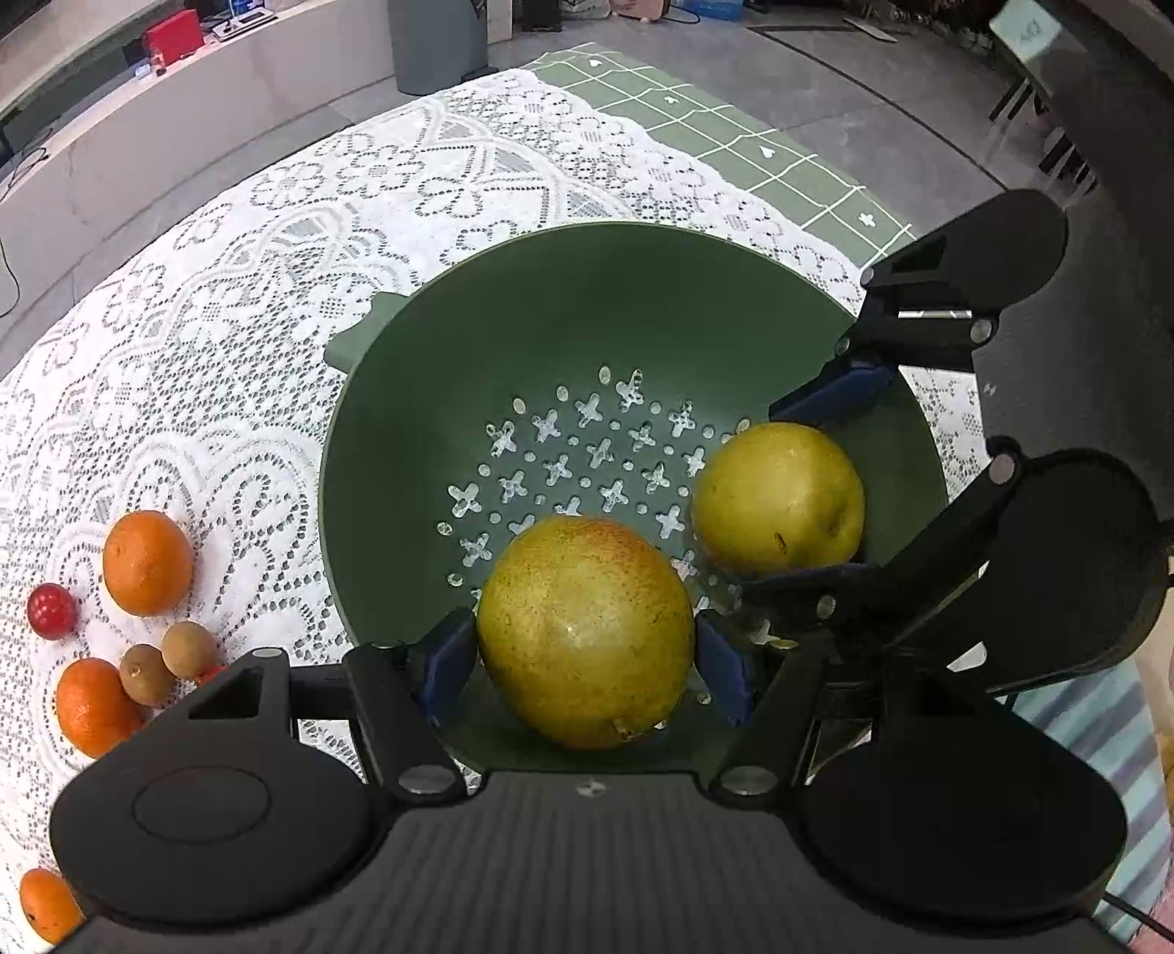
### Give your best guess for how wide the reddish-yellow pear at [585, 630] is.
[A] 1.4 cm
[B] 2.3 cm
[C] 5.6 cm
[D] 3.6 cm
[C] 5.6 cm

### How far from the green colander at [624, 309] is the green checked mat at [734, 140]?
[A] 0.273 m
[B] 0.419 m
[A] 0.273 m

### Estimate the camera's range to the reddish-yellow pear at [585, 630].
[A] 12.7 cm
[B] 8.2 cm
[A] 12.7 cm

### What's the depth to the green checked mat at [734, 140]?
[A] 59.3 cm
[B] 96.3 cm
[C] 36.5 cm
[C] 36.5 cm

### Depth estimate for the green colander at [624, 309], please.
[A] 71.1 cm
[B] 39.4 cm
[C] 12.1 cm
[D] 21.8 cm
[D] 21.8 cm

